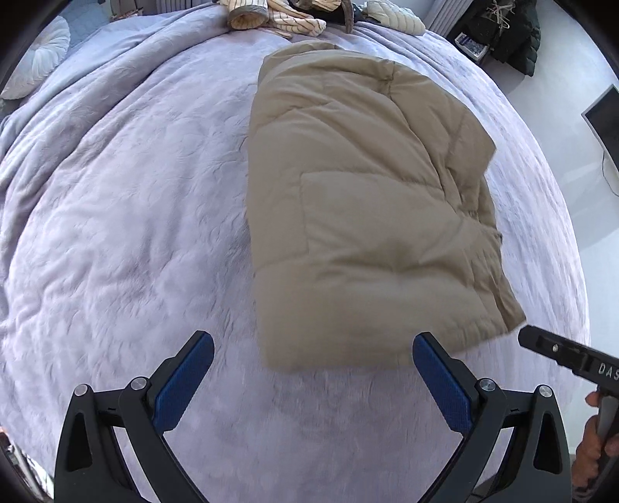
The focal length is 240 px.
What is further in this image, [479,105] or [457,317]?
[479,105]

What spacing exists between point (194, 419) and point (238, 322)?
0.097 m

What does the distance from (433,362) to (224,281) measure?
184 mm

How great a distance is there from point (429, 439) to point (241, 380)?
18.7 cm

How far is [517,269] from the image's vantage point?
0.284m

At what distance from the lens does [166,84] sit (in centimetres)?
32.0

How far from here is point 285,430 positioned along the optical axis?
15.8 centimetres

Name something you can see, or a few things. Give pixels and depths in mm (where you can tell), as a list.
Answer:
- folded coat [368,216]
- lilac bedspread [115,231]: 225 mm

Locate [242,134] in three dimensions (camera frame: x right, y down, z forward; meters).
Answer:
(-0.095, -0.180, 0.292)

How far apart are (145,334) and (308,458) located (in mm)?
193

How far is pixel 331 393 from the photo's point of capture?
0.576 ft

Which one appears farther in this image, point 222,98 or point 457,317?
point 222,98

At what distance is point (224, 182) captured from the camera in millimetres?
258

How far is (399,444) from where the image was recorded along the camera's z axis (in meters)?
0.160

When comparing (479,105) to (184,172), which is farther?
(479,105)

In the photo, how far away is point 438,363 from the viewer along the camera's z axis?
76 mm

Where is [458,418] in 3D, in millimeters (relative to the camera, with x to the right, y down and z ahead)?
(46, 48, 52)

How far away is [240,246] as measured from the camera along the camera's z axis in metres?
0.222
